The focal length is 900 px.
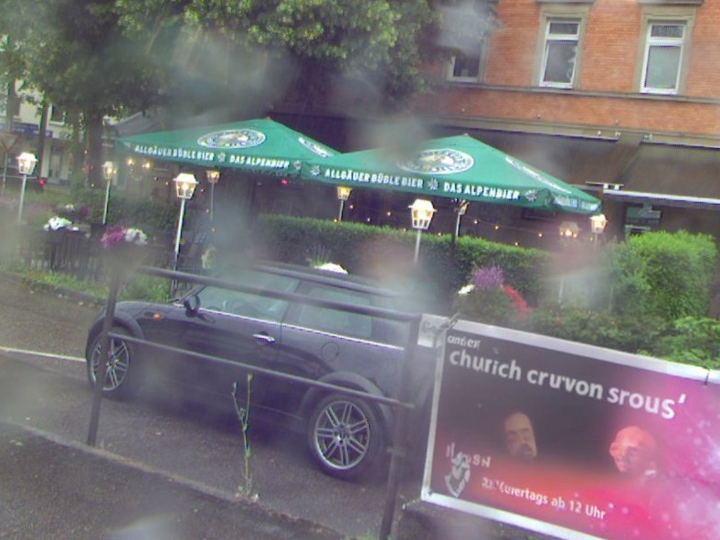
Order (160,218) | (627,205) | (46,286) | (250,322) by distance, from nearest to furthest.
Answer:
(250,322) → (46,286) → (160,218) → (627,205)

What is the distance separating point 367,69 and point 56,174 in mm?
52192

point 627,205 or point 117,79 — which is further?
point 627,205

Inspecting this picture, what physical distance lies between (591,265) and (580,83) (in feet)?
47.2

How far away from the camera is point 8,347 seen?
32.7ft

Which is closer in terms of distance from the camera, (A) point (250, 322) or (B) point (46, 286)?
(A) point (250, 322)

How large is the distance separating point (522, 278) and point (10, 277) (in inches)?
393

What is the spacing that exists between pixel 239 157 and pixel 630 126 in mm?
13271

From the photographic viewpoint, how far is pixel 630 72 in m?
24.5

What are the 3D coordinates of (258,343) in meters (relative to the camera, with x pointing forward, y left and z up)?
(7.08, 0.80, -0.55)

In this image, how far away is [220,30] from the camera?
1888 centimetres

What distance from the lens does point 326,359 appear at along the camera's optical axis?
6.75 m

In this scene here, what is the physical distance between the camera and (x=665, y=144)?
78.9ft

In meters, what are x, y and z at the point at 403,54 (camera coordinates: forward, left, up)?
(20.99, -1.01, 4.86)

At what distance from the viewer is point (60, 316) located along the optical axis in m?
12.7

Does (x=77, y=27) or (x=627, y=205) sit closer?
(x=77, y=27)

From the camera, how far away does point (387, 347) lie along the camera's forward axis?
6.56 m

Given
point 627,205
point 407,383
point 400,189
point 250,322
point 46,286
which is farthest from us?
point 627,205

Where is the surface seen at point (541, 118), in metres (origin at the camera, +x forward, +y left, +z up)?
(25.64, -5.12, 4.15)

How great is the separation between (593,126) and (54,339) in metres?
17.9

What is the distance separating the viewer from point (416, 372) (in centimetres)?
685

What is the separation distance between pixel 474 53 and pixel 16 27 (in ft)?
43.1

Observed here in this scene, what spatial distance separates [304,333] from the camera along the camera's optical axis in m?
7.09
